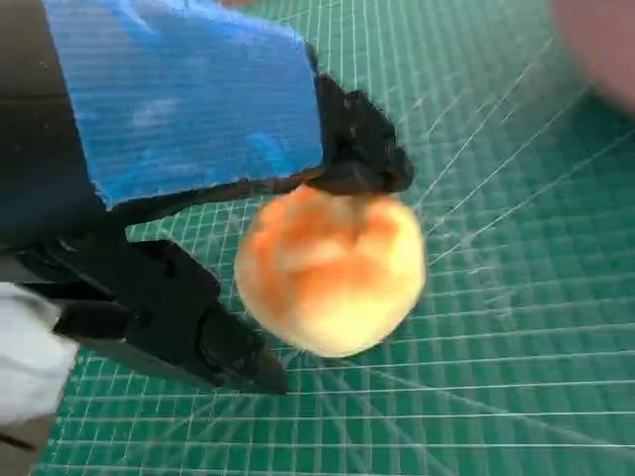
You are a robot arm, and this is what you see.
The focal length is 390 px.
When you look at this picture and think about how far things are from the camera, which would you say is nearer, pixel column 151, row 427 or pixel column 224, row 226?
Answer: pixel column 151, row 427
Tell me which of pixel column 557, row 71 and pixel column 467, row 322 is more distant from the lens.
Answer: pixel column 557, row 71
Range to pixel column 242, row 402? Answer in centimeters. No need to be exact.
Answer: 17
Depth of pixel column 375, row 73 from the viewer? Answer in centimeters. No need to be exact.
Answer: 27
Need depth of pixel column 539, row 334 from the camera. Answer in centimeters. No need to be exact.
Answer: 15
